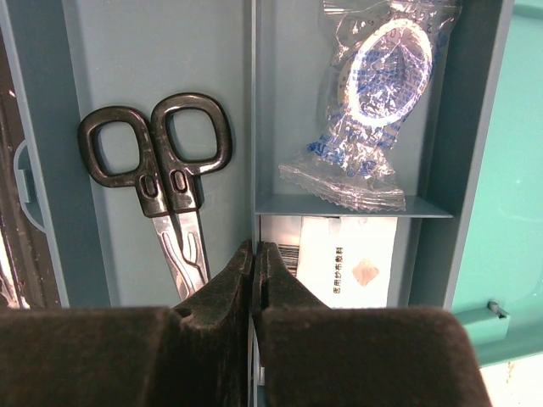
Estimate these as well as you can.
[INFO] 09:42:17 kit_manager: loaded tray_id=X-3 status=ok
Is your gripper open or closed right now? My gripper looks closed, with its dark fingertips together.
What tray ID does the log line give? The log line gives the tray ID as X-3.
What's the straight distance from the white packet @ (352, 262) over to the bagged tape roll @ (373, 110)? Round it. 8 cm
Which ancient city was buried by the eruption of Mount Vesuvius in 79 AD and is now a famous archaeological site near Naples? Pompeii was buried by that eruption, as was nearby Herculaneum.
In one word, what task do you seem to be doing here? Organizing
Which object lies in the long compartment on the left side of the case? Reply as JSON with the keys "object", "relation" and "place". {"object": "black-handled scissors", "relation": "in", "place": "long left compartment of the case"}
